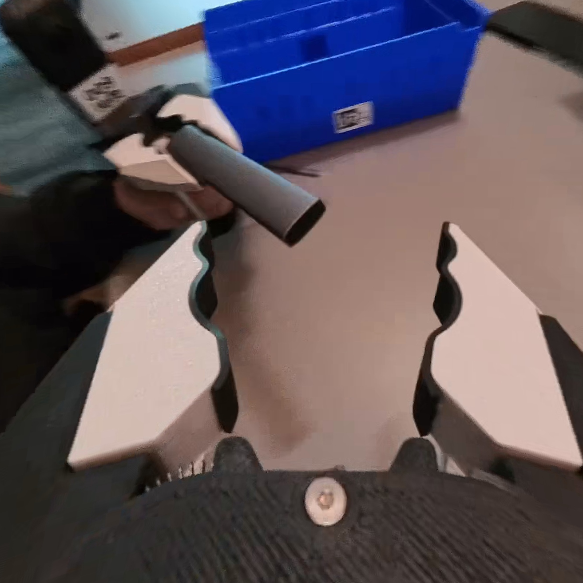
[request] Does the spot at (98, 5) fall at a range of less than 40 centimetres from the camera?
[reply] No.
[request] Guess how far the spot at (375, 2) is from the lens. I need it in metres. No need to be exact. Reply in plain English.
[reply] Looking through the camera, the spot at (375, 2) is about 0.44 metres away.
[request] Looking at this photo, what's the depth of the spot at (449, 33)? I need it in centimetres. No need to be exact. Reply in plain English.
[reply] From the viewpoint of this photo, the spot at (449, 33) is 30 centimetres away.
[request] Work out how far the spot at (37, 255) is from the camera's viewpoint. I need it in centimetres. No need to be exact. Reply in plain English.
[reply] The spot at (37, 255) lies at roughly 37 centimetres from the camera.
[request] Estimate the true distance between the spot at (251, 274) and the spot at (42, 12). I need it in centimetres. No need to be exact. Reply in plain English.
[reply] Straight-line distance, the spot at (251, 274) to the spot at (42, 12): 23 centimetres.
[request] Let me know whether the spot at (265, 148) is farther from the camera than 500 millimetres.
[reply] No.
